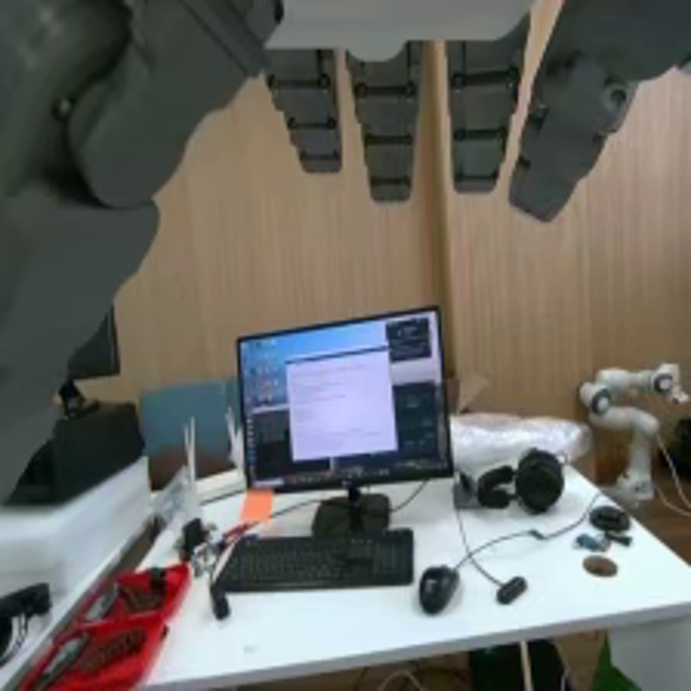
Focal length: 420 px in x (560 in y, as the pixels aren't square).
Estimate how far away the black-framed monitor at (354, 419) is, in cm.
108.7
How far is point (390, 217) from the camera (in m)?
2.63
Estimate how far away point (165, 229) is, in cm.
262.2
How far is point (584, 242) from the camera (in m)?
2.51
